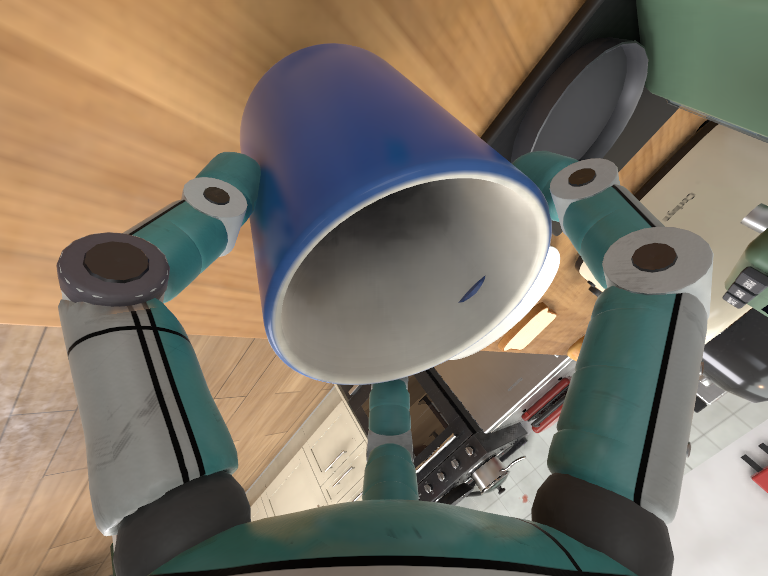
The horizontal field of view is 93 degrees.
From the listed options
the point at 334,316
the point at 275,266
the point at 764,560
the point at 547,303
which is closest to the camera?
the point at 275,266

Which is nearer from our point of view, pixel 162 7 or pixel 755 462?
pixel 162 7

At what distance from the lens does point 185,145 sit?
0.552 feet

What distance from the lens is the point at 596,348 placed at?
0.185ft

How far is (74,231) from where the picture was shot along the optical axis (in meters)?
0.167

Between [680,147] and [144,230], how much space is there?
0.638 metres

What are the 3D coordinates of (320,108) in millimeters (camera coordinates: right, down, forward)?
(-16, -46, 92)

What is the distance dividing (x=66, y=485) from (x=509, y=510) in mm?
2268

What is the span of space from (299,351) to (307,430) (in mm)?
2655

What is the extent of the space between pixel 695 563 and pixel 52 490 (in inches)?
113.90

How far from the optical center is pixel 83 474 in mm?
1671

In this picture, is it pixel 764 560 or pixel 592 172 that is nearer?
pixel 592 172

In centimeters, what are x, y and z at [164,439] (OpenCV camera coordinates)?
(-2.9, 2.0, 4.7)

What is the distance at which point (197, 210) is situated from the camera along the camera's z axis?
7.8 cm

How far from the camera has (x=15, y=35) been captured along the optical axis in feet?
0.393

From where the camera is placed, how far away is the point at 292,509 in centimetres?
240.7

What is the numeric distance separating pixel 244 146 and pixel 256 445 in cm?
265.1

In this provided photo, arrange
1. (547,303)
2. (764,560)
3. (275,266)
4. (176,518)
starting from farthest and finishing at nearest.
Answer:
(764,560) → (547,303) → (275,266) → (176,518)

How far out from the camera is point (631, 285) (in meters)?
0.059

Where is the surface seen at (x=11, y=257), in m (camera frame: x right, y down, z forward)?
(-0.166, -0.014, 0.161)

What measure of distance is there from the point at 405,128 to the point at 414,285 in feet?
0.246

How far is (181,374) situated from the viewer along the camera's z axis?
0.054 m

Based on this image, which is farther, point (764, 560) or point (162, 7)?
point (764, 560)
